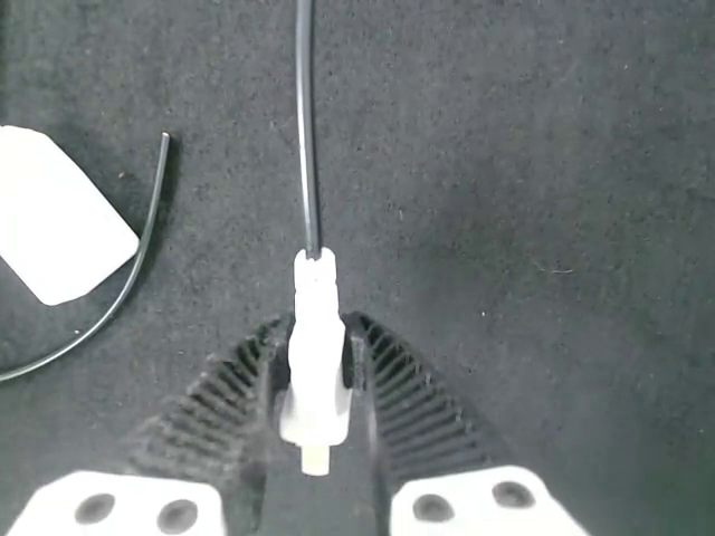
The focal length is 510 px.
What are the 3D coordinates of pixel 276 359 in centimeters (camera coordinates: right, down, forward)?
(-1.6, 2.2, 11.1)

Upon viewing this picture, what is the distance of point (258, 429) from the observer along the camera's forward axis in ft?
0.297

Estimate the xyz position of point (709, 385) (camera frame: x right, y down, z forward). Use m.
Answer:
(0.123, 0.043, 0.174)

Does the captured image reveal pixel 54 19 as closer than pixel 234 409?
No

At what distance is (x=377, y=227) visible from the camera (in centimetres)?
16.8

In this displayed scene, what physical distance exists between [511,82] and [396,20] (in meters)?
0.041

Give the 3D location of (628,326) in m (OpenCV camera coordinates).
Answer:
(0.093, 0.022, 0.172)

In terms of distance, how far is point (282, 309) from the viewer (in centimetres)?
16.9

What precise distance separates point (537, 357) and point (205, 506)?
131 millimetres

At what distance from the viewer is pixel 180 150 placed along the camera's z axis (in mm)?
164

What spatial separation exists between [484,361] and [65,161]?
15.2 cm

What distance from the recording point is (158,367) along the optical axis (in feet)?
0.563

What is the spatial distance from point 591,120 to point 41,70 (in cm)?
17.6

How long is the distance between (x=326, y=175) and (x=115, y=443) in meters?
0.116

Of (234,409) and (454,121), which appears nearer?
(234,409)

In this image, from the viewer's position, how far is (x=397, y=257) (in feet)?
0.554

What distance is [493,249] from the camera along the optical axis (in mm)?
169

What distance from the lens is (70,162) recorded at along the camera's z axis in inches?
6.43

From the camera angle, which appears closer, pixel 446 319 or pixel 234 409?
pixel 234 409

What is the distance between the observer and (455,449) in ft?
0.277

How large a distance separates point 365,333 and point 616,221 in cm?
10.2
